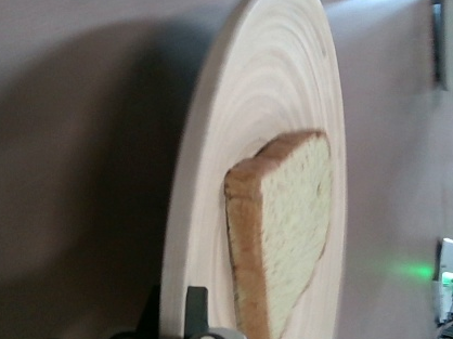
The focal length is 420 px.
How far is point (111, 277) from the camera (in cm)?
20.8
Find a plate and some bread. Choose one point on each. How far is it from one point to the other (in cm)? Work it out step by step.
Plate: at (266, 99), depth ≈ 23.7 cm
Bread: at (287, 219), depth ≈ 24.2 cm
Gap across the image ≈ 7.0 cm
Depth gap = 24.2 − 23.7 = 0.5 cm
Distance = √(gap across the image² + depth gap²) = √(7.0² + 0.5²) = 7.0 cm
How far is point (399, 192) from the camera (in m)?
0.716
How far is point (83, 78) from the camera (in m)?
0.192
